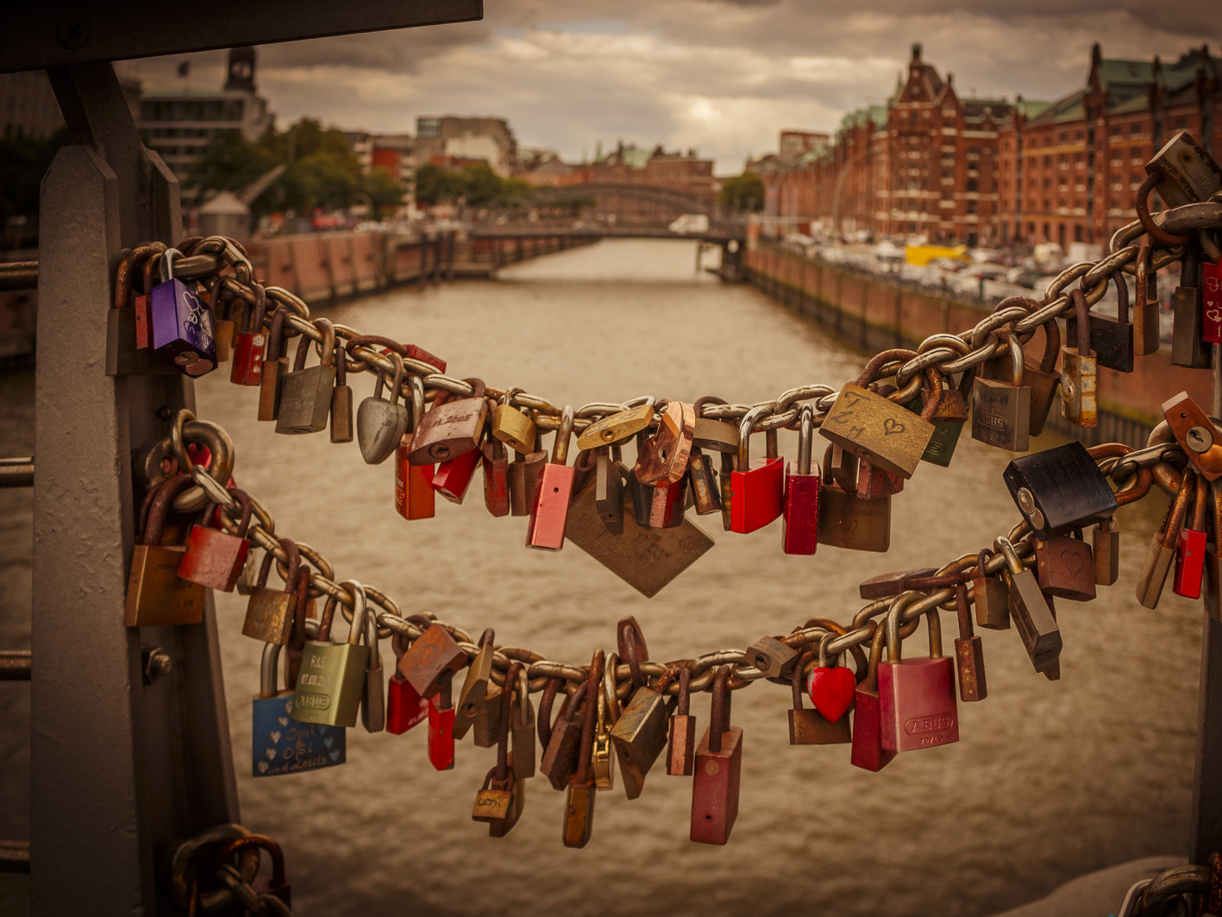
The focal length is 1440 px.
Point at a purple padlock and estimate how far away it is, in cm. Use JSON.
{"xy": [180, 323], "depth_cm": 59.1}
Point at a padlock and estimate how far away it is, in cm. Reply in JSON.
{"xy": [584, 764], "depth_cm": 61.9}
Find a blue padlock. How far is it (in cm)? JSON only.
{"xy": [288, 731], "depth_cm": 63.9}
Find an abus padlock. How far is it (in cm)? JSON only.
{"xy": [717, 771], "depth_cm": 60.4}
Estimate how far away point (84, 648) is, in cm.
59.9
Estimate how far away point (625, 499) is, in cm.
61.7
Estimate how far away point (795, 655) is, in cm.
60.4
